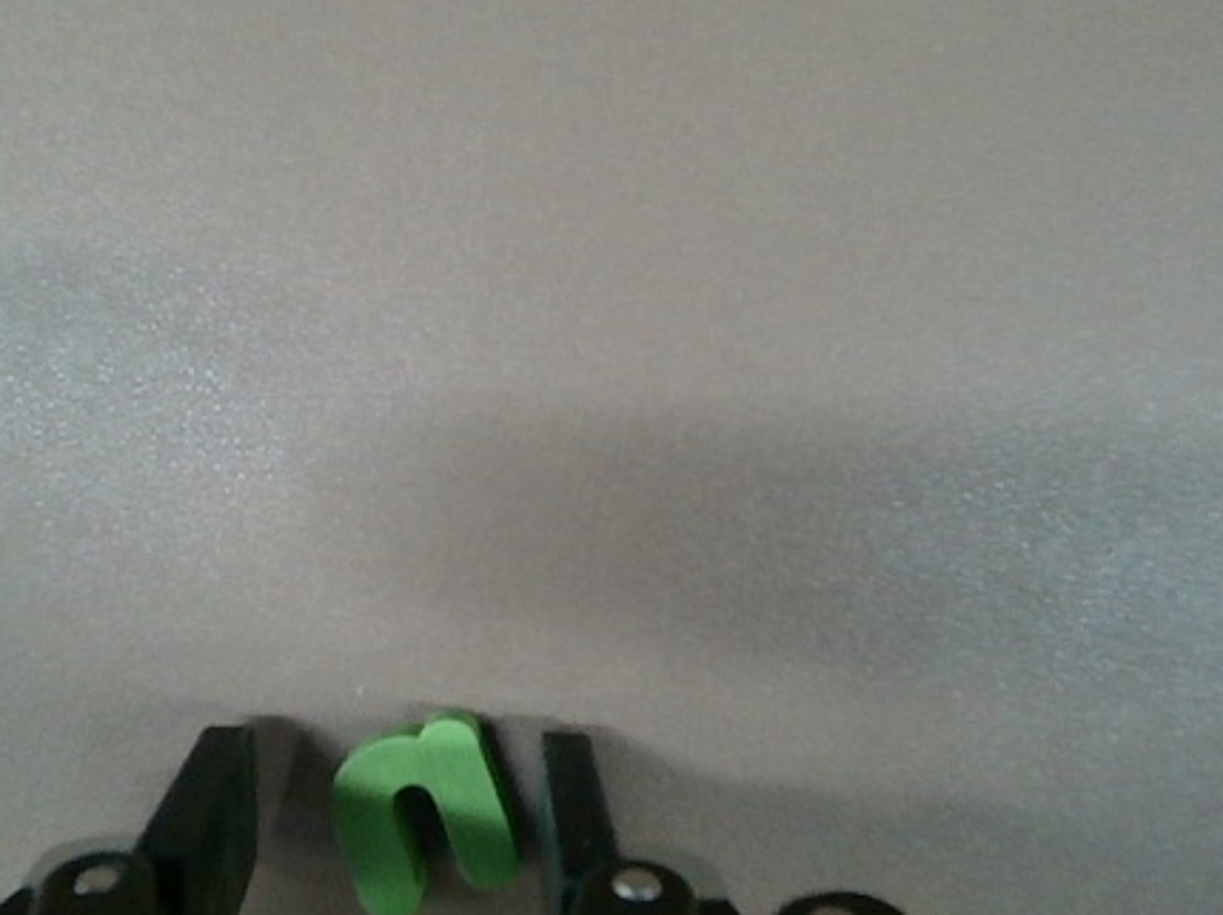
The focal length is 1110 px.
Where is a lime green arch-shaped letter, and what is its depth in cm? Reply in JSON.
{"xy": [443, 762], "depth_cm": 15.2}
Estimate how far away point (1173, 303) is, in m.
0.156
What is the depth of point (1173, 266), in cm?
15.6
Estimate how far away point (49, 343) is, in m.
0.167
